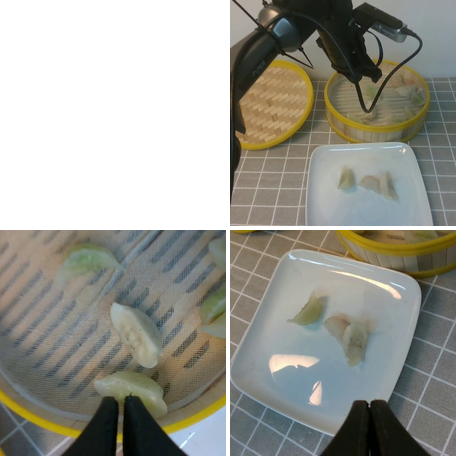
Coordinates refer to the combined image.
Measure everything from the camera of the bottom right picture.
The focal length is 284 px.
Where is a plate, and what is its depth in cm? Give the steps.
Position in the image: (256, 355)
Edges: (292, 419), (363, 263)
Span in pixels = √((363 − 292)² + (419 − 263)²) = 171 px
True span ≈ 23.7 cm
Depth = focal length × true span / span in pixels = 284 × 23.7 / 171 = 39.4 cm
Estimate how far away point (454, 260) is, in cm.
37.3
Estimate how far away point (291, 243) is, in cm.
47.6
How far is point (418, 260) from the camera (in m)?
0.360
